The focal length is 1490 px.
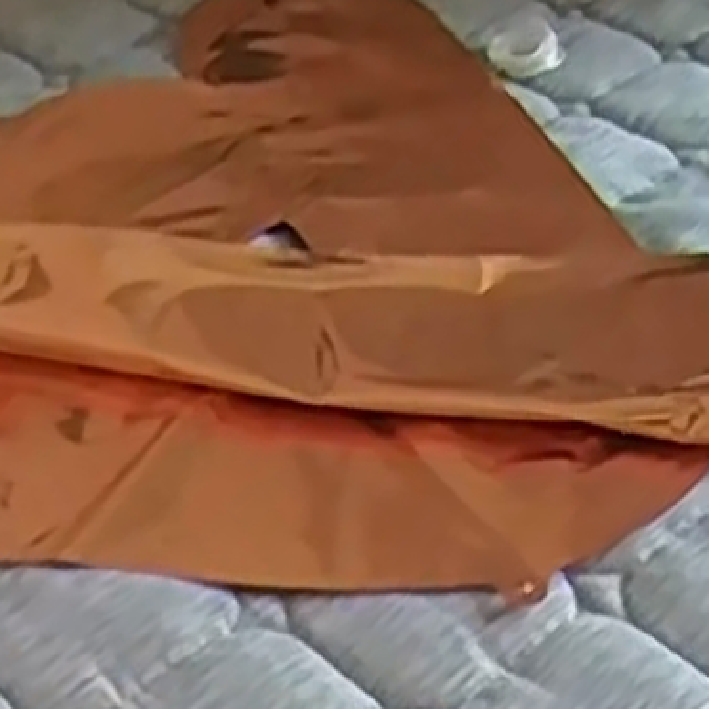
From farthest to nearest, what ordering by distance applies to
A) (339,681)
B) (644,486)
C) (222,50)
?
(222,50)
(644,486)
(339,681)

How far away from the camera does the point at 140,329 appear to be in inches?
19.48

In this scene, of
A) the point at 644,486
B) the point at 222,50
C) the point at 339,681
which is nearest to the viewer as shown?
the point at 339,681

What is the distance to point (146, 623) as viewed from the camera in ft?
1.40

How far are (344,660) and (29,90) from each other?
35.3 centimetres

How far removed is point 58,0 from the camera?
728mm

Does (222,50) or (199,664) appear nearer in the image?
(199,664)

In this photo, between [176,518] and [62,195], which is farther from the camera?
[62,195]

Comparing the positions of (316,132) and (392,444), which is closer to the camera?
(392,444)

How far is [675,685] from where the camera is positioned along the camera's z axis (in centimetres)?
38.5

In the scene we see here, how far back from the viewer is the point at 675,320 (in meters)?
0.48

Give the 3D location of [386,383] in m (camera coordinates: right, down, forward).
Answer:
(0.011, 0.009, 0.482)

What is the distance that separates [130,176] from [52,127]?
1.98 inches

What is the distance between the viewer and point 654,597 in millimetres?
408

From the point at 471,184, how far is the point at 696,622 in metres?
0.22

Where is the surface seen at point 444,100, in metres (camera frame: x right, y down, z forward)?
(0.037, -0.106, 0.613)

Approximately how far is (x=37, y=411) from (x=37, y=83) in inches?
8.97

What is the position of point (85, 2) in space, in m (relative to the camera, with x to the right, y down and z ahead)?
(-0.129, -0.170, 0.723)

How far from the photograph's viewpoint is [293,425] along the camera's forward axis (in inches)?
18.74

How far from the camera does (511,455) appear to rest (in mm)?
459

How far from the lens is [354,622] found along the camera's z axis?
1.366ft

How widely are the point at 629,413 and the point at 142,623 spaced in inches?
6.01

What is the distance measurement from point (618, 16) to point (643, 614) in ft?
1.11
